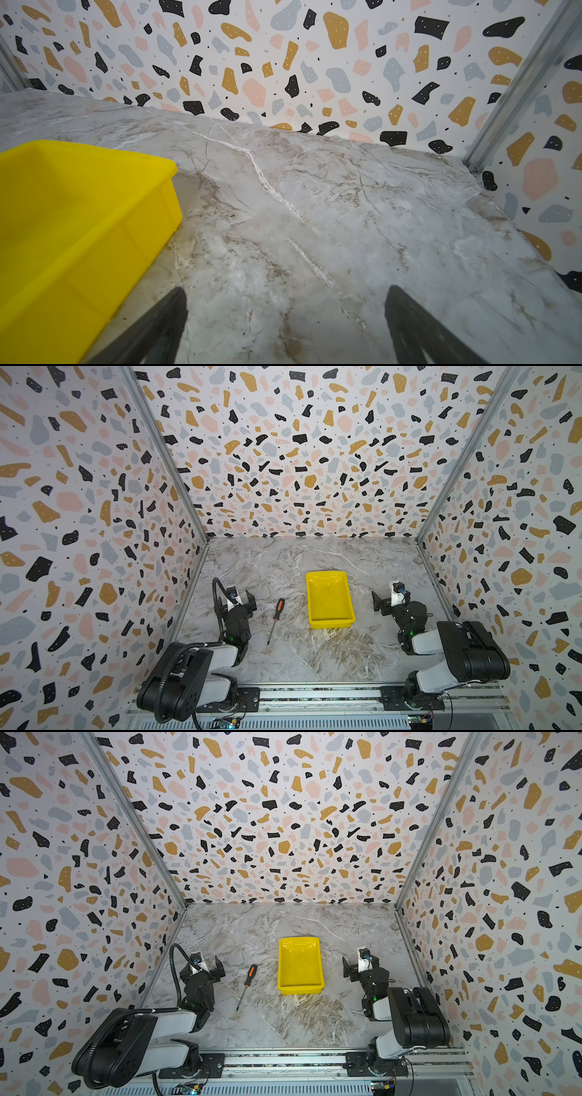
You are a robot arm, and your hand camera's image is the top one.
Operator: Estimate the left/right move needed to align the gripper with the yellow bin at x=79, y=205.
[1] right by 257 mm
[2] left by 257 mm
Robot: [2] left by 257 mm
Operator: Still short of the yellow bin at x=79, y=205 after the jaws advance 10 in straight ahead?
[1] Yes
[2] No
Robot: [2] No
